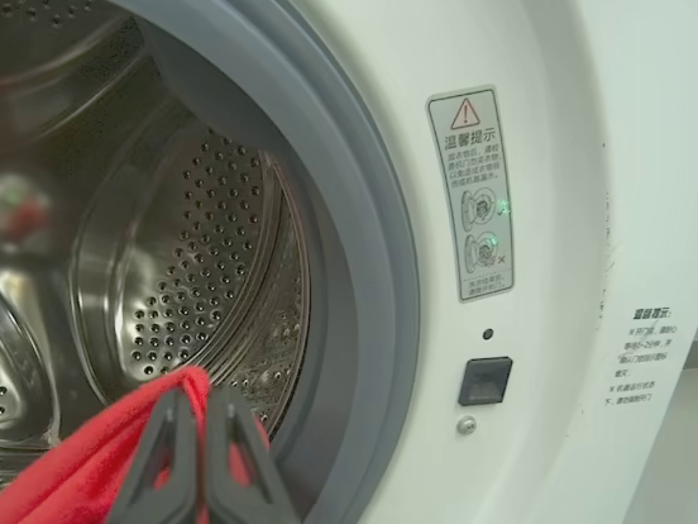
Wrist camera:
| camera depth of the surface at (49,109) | 471 mm |
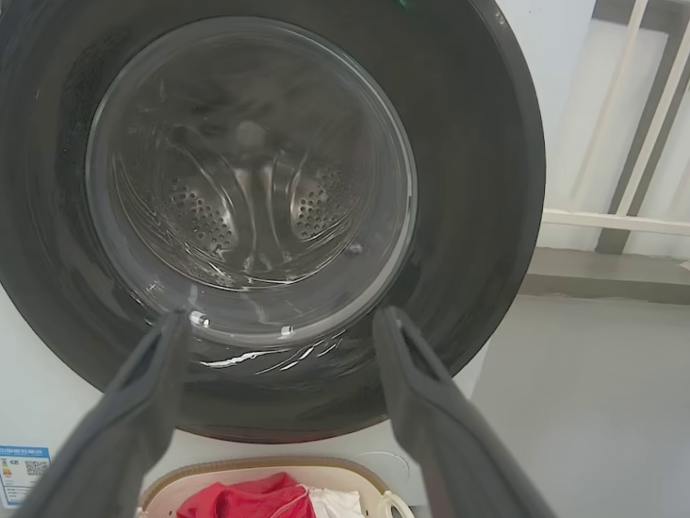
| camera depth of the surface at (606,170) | 1566 mm |
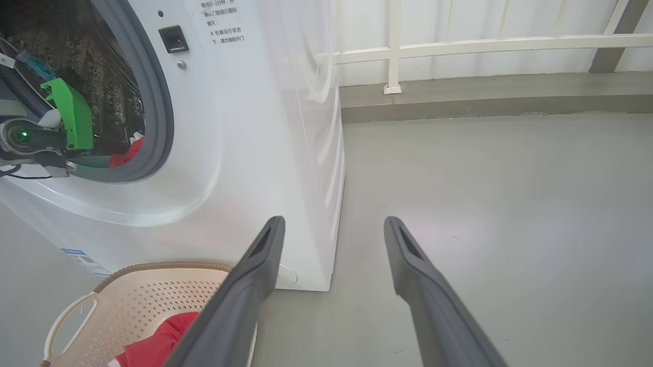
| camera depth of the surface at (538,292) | 455 mm |
